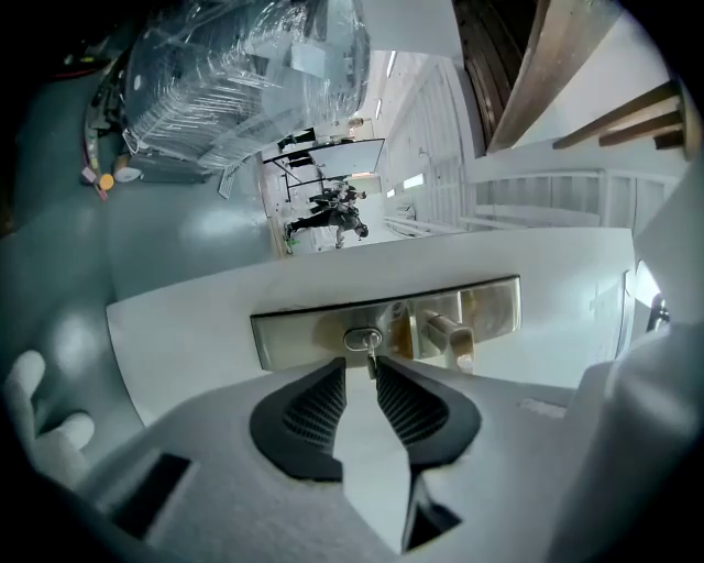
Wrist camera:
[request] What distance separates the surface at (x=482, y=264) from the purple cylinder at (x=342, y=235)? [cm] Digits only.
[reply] no purple cylinder in this image
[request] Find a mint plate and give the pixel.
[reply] not in frame
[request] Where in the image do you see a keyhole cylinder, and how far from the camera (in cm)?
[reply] (x=361, y=340), 15.3 centimetres
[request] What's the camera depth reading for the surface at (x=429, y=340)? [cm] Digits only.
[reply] 15.1
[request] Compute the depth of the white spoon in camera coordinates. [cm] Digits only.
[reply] not in view
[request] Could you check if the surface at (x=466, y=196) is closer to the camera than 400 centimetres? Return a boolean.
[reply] true
